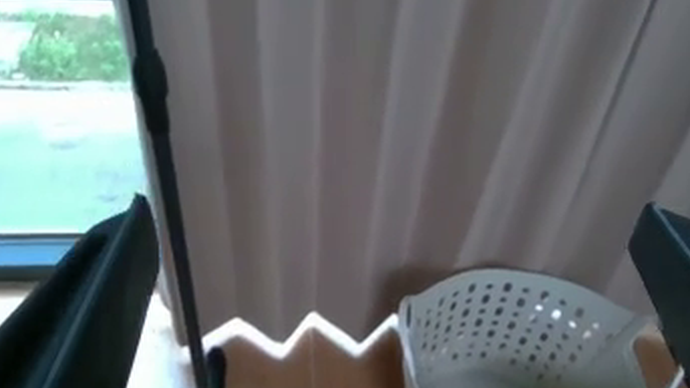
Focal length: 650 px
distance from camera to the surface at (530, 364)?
1.32 m
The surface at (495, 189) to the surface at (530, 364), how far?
0.41 m
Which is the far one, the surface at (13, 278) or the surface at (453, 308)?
the surface at (13, 278)
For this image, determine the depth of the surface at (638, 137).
1.11 m
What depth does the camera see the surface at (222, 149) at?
1.14 m
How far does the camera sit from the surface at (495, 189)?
1.18 m
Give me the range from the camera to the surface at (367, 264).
1.32 m
